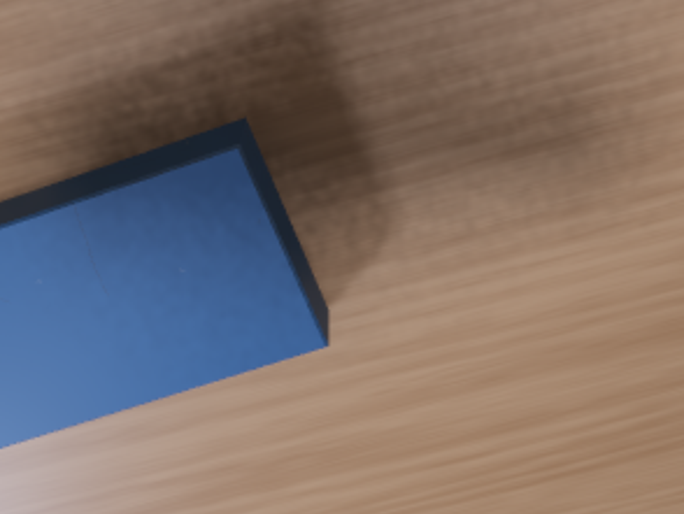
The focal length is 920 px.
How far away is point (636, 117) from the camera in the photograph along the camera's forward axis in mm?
242

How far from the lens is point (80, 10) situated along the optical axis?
0.228 meters

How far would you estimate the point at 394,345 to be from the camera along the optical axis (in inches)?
10.84

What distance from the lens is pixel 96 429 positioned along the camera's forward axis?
0.289 metres

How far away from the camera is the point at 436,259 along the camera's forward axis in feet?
0.859

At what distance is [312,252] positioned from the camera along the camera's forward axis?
26.0 cm

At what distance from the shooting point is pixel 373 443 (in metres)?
0.293

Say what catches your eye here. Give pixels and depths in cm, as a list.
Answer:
- box (101,289): 24.2 cm

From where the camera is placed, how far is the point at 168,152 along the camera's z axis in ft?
0.779
